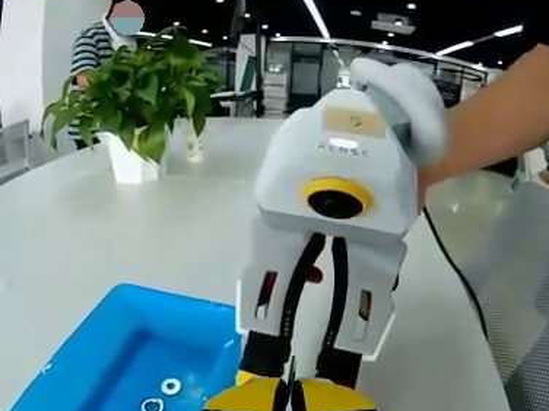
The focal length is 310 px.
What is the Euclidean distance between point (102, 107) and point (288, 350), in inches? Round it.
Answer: About 23 in apart.
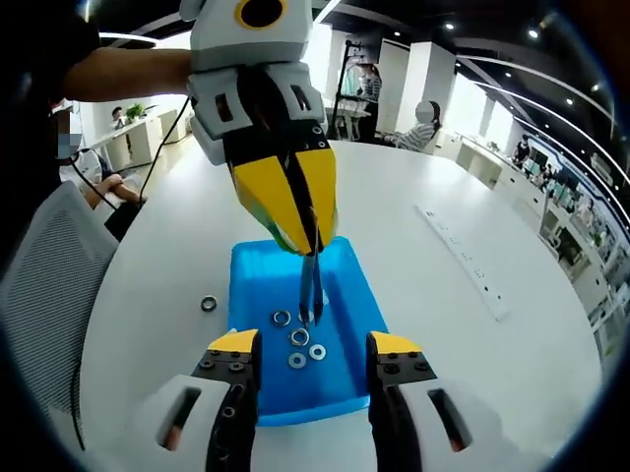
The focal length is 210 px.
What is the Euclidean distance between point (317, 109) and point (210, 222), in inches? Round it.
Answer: About 10 in apart.
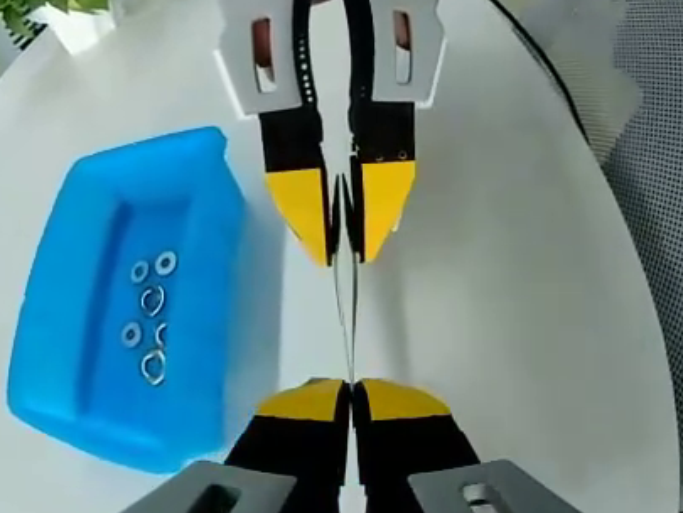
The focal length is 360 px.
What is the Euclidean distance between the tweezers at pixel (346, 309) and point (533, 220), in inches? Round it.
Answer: About 5 in apart.
